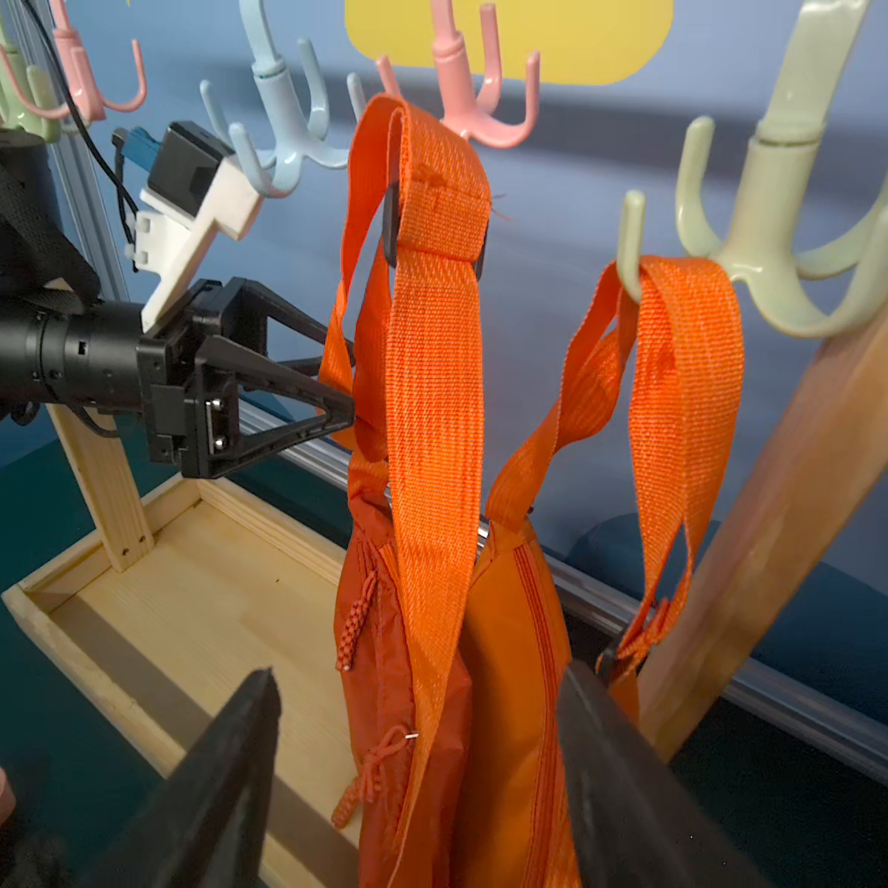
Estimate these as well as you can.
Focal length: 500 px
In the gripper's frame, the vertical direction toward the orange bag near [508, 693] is down.
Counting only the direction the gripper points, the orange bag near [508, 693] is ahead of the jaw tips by 19.7 centimetres.
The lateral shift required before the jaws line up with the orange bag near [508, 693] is 7.6 centimetres to the right.
